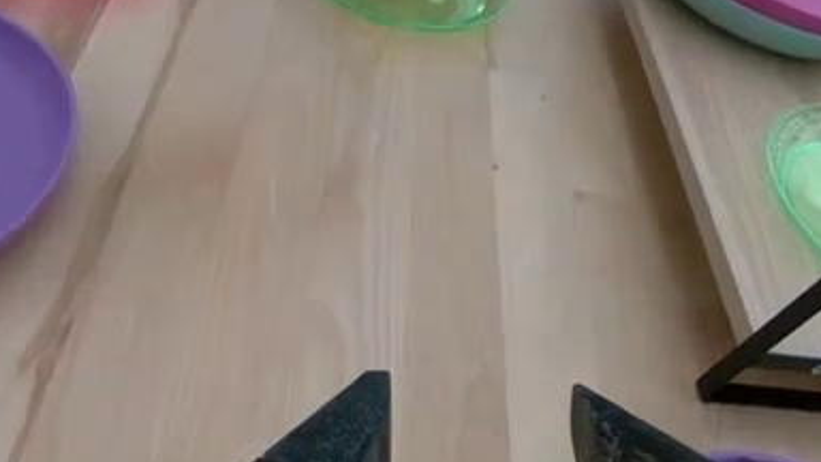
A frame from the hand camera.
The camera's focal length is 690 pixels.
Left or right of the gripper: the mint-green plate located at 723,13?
right
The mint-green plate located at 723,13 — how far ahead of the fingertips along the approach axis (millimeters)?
357 mm
